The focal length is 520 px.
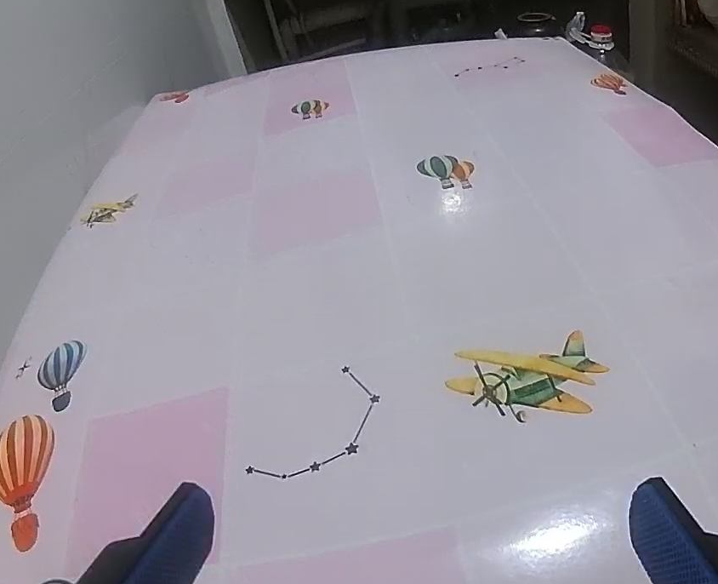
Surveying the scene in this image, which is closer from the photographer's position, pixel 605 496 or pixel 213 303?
pixel 605 496

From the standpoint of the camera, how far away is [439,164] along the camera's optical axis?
374 millimetres

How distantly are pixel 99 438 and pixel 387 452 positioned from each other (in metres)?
0.164

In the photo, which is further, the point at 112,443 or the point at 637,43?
the point at 637,43

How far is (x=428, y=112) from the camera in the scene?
1.465 ft

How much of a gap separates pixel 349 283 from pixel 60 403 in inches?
7.72

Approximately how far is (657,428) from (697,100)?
120.5 cm

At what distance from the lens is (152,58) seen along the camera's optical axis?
0.807 metres

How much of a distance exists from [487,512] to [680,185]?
0.842 feet

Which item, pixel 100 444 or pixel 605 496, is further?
pixel 100 444

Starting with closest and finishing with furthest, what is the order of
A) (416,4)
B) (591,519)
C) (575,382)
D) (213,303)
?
1. (591,519)
2. (575,382)
3. (213,303)
4. (416,4)

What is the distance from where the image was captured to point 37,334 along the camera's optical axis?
0.346m

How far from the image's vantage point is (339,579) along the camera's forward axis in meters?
0.173

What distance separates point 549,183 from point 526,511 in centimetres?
22.6

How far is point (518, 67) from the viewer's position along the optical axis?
1.616 ft

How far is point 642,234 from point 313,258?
19.8 cm

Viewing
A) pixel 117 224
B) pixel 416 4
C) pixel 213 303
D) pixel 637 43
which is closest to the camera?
pixel 213 303

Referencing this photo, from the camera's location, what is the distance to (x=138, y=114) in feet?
2.421

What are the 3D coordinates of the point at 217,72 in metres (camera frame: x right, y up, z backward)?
(-0.358, 0.541, -1.179)

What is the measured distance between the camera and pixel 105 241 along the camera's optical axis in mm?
420

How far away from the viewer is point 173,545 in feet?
0.294

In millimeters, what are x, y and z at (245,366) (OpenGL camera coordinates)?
(-60, -38, -268)

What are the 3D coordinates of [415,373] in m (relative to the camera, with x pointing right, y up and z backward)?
(0.026, -0.037, -0.238)
